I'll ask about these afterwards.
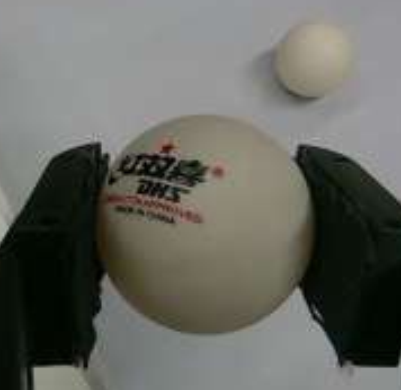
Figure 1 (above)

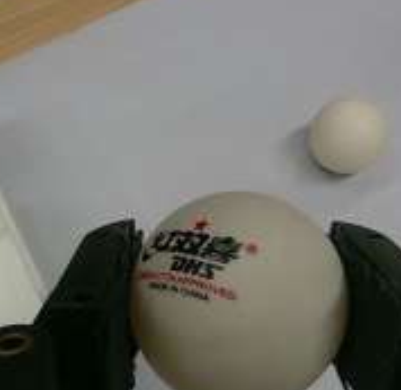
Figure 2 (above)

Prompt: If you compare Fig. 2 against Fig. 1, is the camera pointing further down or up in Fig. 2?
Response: up

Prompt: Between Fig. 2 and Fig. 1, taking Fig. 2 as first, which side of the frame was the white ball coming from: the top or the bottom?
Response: the bottom

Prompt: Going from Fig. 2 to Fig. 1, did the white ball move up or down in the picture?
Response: up

